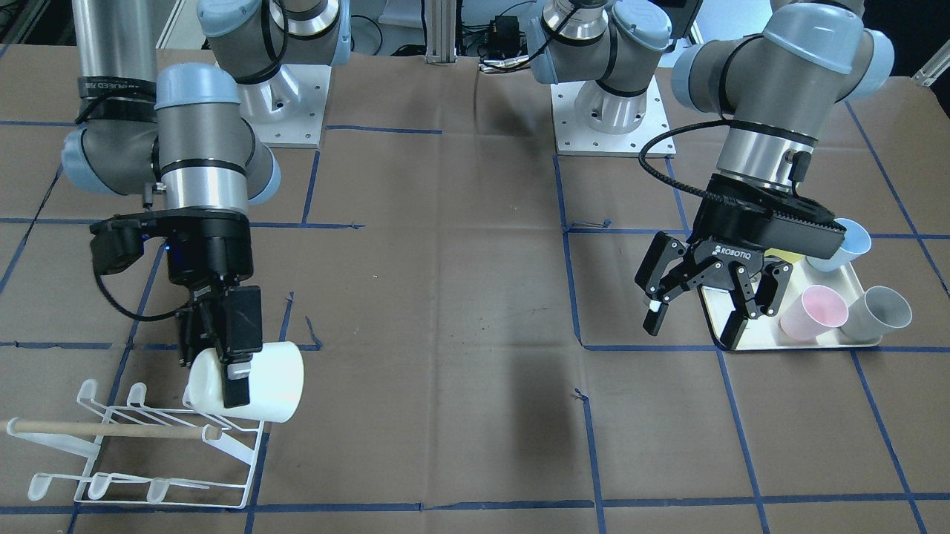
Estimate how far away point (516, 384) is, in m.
0.83
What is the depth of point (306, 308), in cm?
87.7
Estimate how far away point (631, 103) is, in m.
1.05
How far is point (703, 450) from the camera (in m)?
0.80
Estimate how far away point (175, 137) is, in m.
0.48
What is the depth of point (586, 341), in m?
0.87
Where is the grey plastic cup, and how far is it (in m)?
(878, 311), 0.879 m
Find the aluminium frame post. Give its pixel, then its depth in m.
(440, 15), 1.090 m
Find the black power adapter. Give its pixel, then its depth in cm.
(504, 29), 223.5 cm
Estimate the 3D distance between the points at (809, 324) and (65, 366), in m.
1.18
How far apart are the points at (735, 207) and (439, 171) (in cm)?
66.2
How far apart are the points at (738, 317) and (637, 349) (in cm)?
33.6
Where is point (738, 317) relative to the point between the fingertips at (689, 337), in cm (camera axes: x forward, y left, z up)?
-0.5, -5.0, 2.3
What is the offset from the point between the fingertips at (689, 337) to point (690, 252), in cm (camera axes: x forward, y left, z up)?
-4.4, 1.6, 8.9
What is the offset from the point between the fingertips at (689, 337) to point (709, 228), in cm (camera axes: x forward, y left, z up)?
-5.7, 0.4, 11.2
